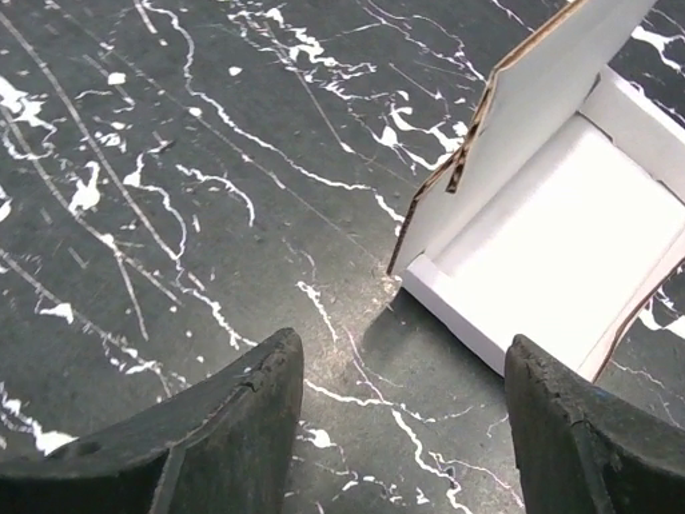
Q1. how far away is the spot at pixel (275,295) from the camera in this shot
A1. 22.8cm.

Q2. which of the spot at pixel (529,429) and the spot at pixel (391,481) does the camera see from farther away
A2. The spot at pixel (391,481).

Q3. Quick one: depth of the spot at pixel (50,446)?
A3. 20.4cm.

Q4. Which is closer: the spot at pixel (386,501), the spot at pixel (335,269)?
A4. The spot at pixel (386,501).

Q5. Say how far the spot at pixel (387,437) is from the spot at pixel (275,295).
A5. 6.9cm.

Q6. What's the distance from my viewpoint to the spot at pixel (387,437)?
A6. 21.0cm.

